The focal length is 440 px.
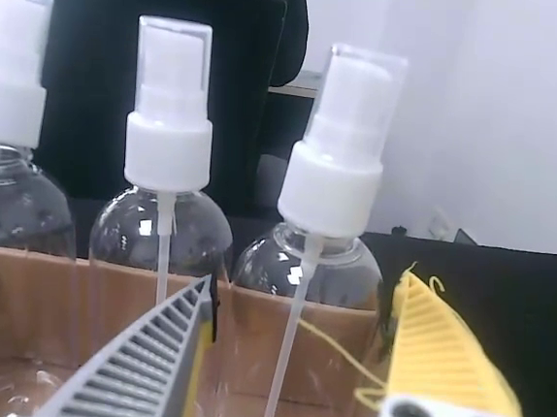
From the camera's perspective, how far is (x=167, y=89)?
10.5cm

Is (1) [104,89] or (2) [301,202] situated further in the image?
(1) [104,89]

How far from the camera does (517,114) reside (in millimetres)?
1013

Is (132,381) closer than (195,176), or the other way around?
(132,381)

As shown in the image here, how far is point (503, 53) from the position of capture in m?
1.055

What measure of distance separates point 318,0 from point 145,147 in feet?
5.202

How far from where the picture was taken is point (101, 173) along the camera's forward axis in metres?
0.498

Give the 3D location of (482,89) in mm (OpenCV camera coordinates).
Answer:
(508, -296, 1118)

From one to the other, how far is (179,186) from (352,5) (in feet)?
5.110

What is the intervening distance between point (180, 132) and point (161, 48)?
2.0 cm

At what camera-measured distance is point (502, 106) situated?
3.480ft

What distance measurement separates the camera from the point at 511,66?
1.029 meters

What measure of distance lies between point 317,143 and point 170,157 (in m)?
0.038

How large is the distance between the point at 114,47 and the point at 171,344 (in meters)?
0.420

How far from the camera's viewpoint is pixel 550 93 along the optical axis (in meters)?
0.927

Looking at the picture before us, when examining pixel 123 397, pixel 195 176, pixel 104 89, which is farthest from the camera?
pixel 104 89

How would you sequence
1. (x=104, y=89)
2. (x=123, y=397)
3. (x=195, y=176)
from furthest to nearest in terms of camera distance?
(x=104, y=89)
(x=195, y=176)
(x=123, y=397)

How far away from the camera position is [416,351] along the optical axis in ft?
0.311

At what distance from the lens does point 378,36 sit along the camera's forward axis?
1.472 m

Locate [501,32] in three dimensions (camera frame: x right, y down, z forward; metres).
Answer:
(0.524, -0.415, 1.058)

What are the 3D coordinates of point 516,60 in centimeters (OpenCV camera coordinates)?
(53.8, -33.4, 101.5)
